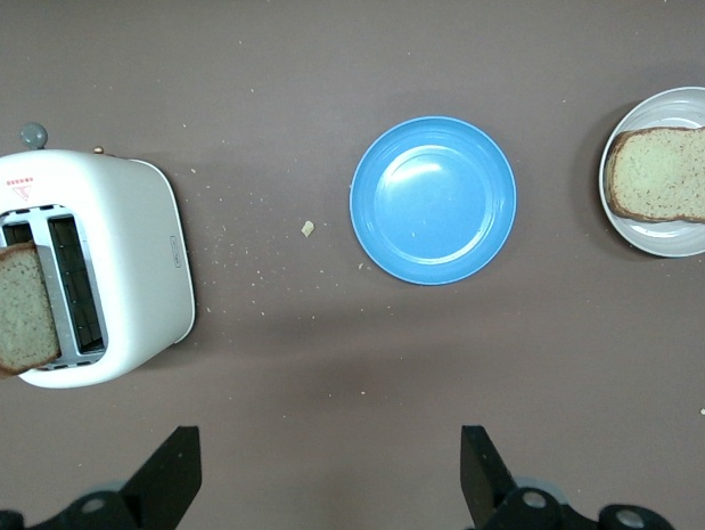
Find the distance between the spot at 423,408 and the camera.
~22.9 in.
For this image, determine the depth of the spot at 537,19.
~20.5 in.
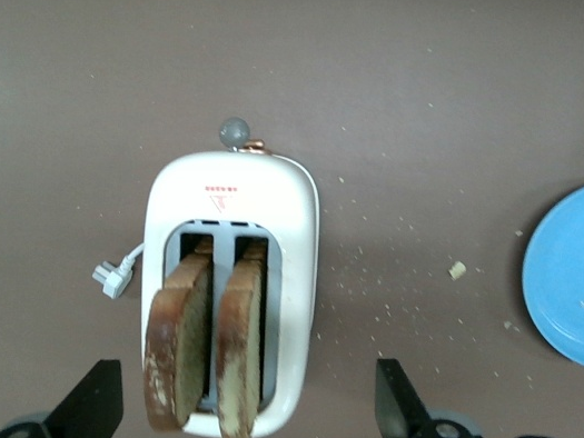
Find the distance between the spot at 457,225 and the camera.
~18.4 in.
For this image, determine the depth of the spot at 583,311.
~18.1 in.
